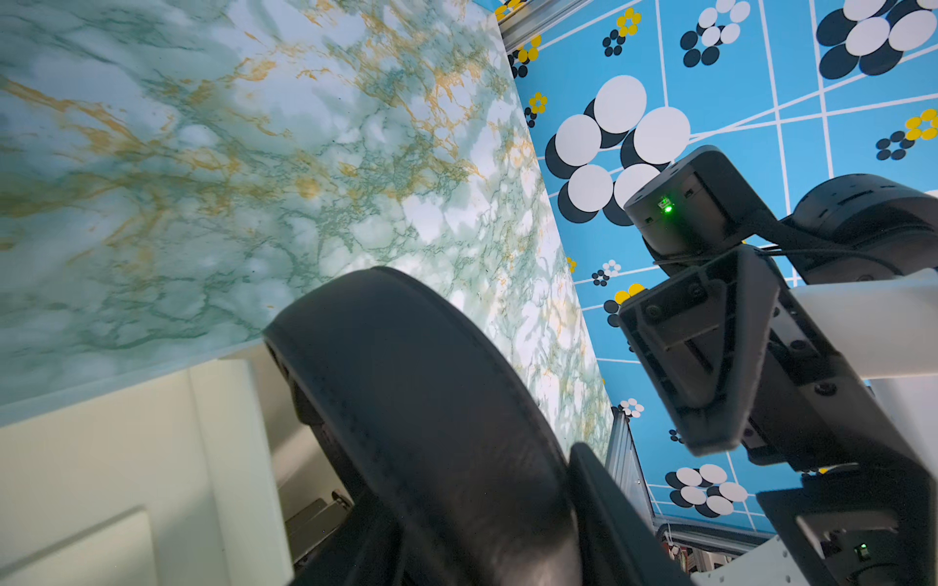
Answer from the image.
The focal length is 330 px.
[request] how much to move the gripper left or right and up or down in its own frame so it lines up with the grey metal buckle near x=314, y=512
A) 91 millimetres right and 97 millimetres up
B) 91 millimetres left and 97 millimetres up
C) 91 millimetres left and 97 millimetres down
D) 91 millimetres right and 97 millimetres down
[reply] C
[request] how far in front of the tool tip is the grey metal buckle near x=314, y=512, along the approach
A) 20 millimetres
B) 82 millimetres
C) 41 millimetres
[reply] C
